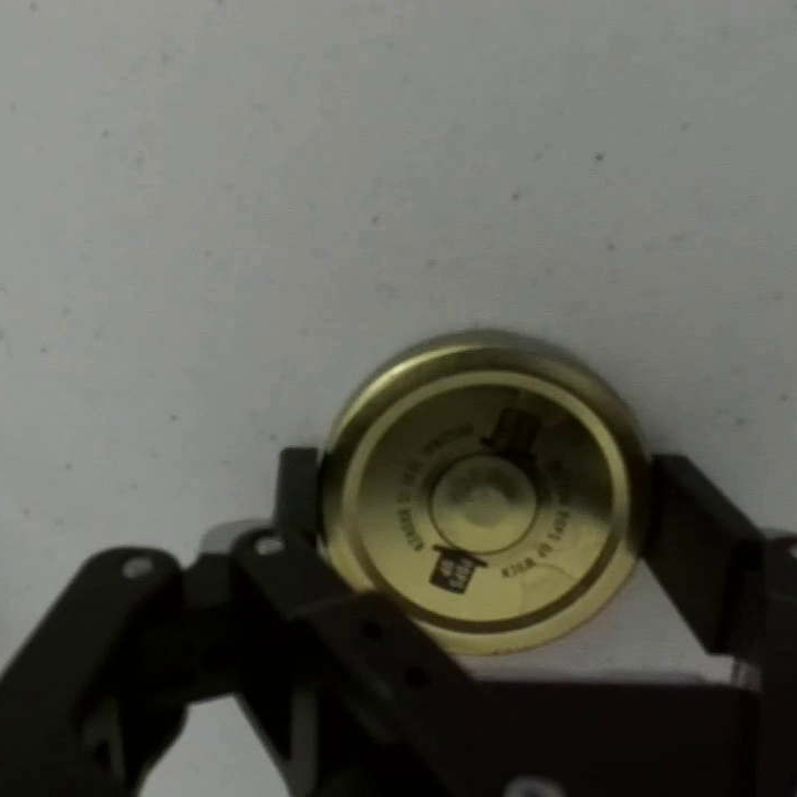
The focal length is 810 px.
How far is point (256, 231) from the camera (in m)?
0.154
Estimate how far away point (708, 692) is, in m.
0.095
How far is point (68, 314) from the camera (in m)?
0.160
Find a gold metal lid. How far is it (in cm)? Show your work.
Position in the image: (486, 592)
Edge pixels: (352, 396), (626, 582)
Apparent span = sqrt((626 - 352)^2 + (582 - 396)^2) = 331 px
Physical span: about 6.4 cm
Distance from the camera = focal length * physical span / apparent span = 810 * 6.4 / 331 = 15.7 cm
